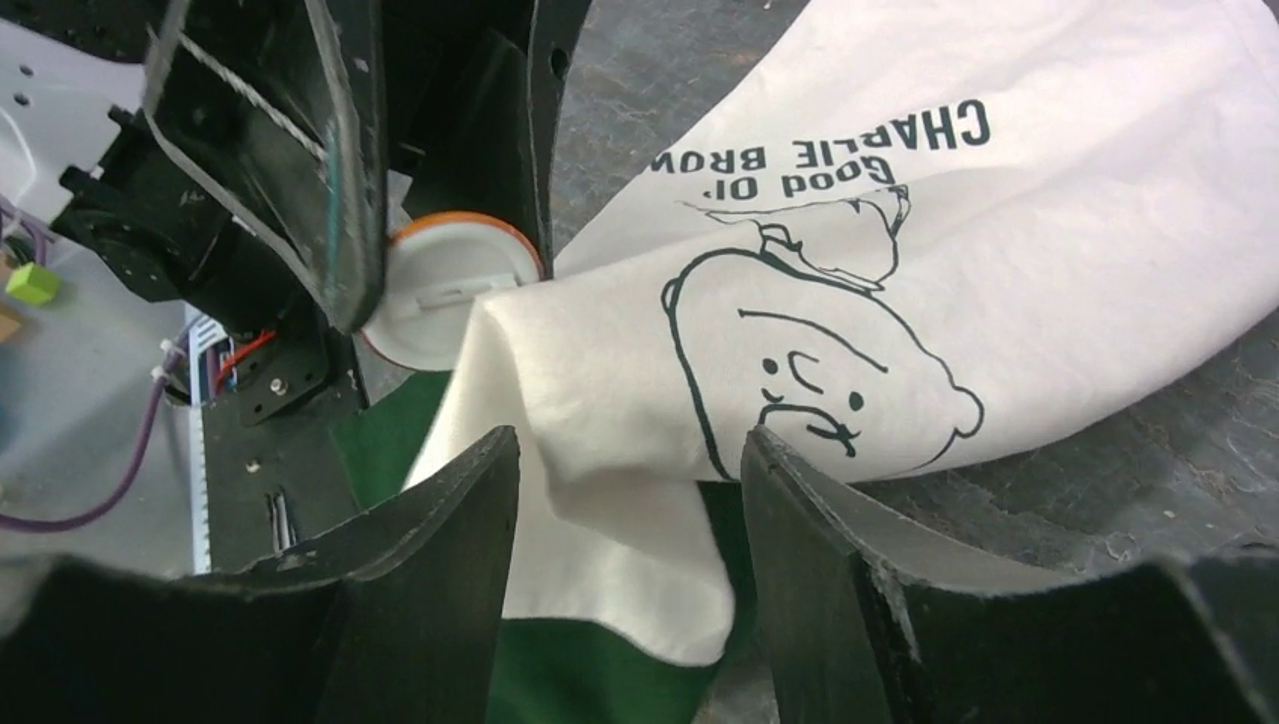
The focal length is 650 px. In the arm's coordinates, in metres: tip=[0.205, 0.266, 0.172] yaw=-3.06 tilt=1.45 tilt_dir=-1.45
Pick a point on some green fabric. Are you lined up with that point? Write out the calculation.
Green fabric: pixel (575, 677)
Spot straight below the gripper: (659, 477)
Error right in the image: about -0.070 m
Error up in the image: about -0.033 m
Image right, in the arm's axes = (cos(yaw), sin(yaw)) = (cos(-3.06), sin(-3.06)) = (-0.997, -0.082)
Image up, in the arm's axes = (-sin(yaw), cos(yaw)) = (0.082, -0.997)
Move = error right * image right + error up * image up = -0.070 * (-0.997, -0.082) + (-0.033) * (0.082, -0.997) = (0.067, 0.039) m
Goal = tip + move = (0.205, 0.266) + (0.067, 0.039) = (0.272, 0.305) m
Distance to move = sqrt(0.067^2 + 0.039^2) = 0.078 m
Lined up (within 0.02 m)? 0.078 >= 0.02, so no
